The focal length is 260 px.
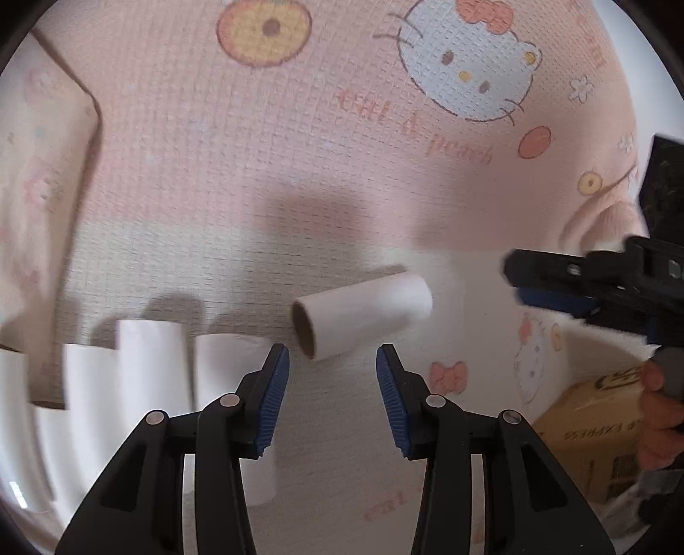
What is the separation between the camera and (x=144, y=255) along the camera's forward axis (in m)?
0.150

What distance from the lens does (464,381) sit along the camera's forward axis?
225mm

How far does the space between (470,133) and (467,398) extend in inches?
10.30

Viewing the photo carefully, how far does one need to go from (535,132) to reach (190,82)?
0.343 metres

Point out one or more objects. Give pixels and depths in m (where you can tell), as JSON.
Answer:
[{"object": "lone white cardboard roll", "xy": [361, 316], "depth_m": 0.165}, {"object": "brown cardboard box", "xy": [599, 427]}, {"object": "pink cartoon-cat bedspread", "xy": [299, 150], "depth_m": 0.188}]

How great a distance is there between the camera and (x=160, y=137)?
5.38 inches

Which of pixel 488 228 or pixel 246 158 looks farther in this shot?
pixel 488 228

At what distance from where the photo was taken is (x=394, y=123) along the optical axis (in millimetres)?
186

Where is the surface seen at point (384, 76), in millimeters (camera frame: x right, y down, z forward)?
(34, -158, 152)

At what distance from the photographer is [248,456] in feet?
0.213

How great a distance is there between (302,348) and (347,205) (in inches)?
5.01

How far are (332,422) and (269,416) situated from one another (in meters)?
0.114

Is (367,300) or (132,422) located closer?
(132,422)

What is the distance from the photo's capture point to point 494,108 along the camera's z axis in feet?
0.596

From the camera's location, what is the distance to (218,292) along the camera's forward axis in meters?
0.176

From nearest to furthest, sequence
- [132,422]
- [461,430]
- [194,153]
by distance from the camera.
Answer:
[461,430] < [132,422] < [194,153]

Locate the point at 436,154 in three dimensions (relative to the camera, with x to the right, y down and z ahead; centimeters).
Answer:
(9.3, -12.4, 21.9)

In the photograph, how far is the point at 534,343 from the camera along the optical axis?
0.927 ft
